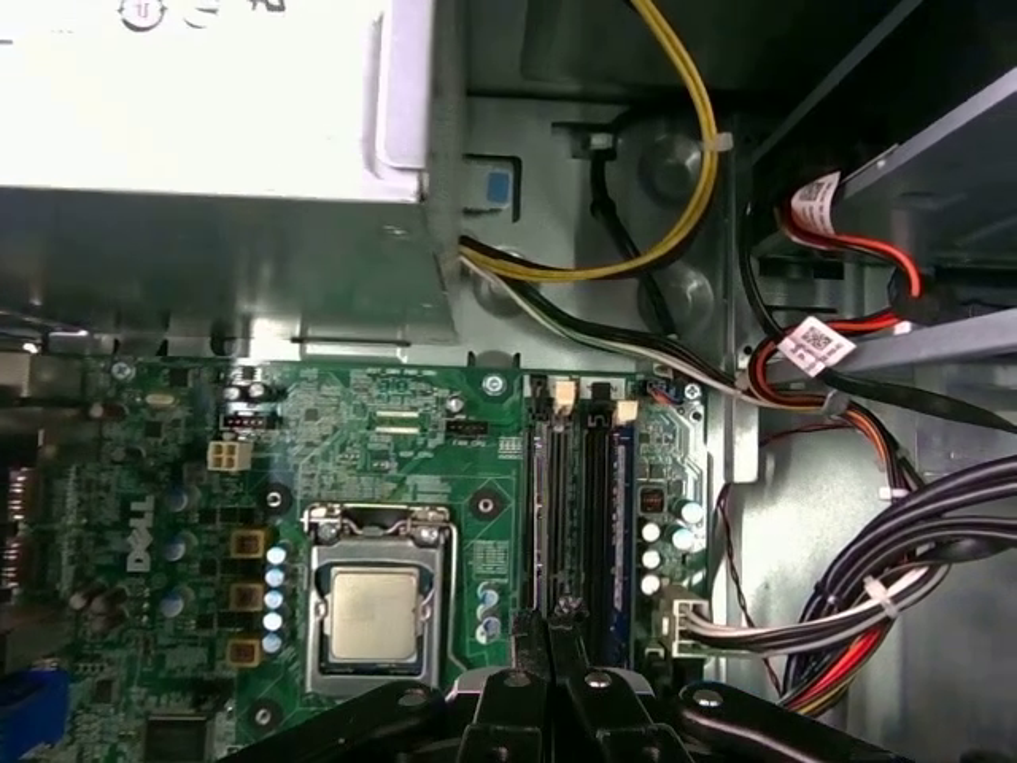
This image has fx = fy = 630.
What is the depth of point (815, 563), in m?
0.245
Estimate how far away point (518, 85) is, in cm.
24.0
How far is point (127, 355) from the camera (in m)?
0.229
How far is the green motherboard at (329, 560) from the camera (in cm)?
22.2
